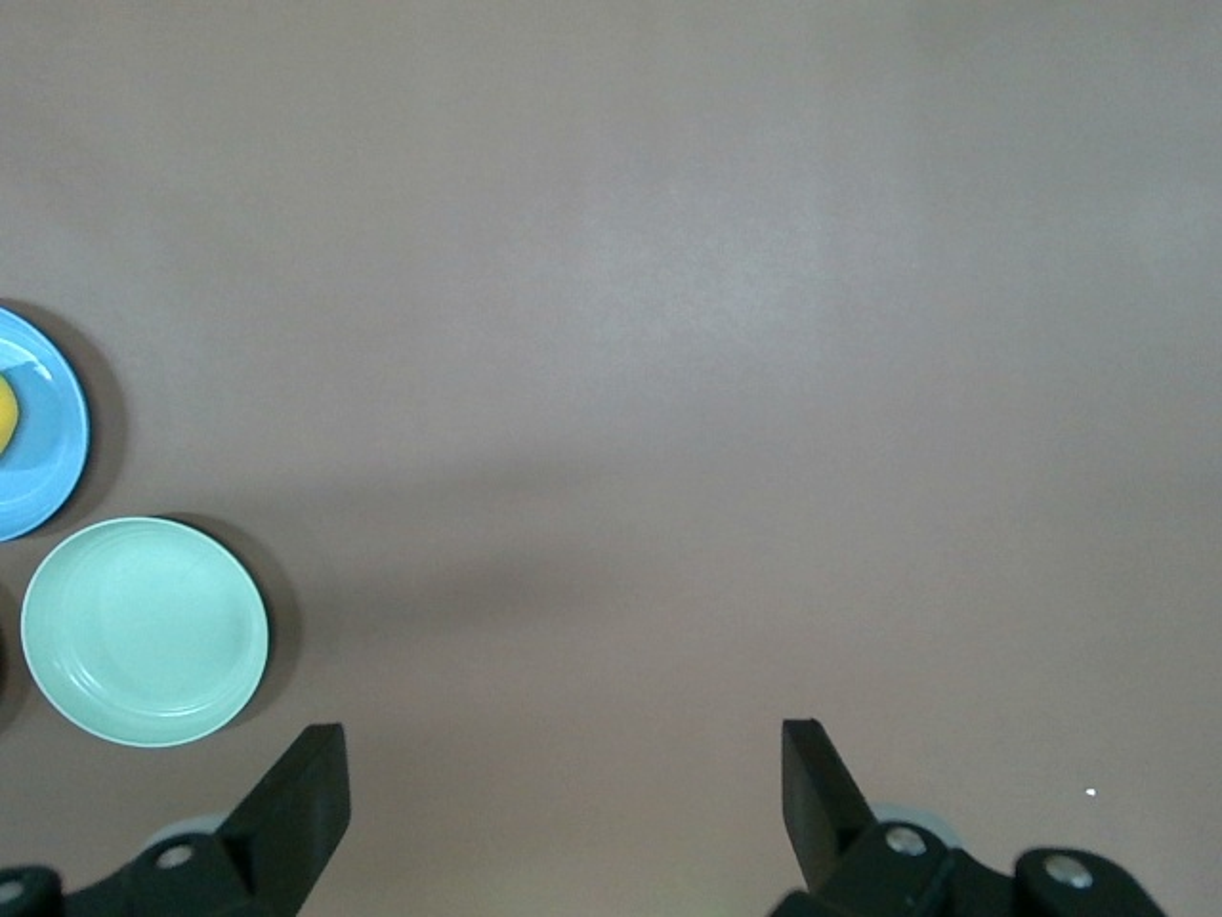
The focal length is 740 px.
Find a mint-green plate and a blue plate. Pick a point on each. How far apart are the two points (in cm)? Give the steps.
Mint-green plate: pixel (142, 616), depth ≈ 62.3 cm
Blue plate: pixel (48, 447), depth ≈ 59.7 cm
Gap in the image plane ≈ 15.5 cm
Depth gap = 62.3 - 59.7 = 2.6 cm
Straight-line distance = √(gap in the image plane² + depth gap²) = √(15.5² + 2.6²) = 15.7 cm
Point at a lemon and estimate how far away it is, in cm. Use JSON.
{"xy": [10, 411], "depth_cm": 57.1}
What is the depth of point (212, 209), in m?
0.58
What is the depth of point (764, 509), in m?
0.63
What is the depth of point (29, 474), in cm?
60.0
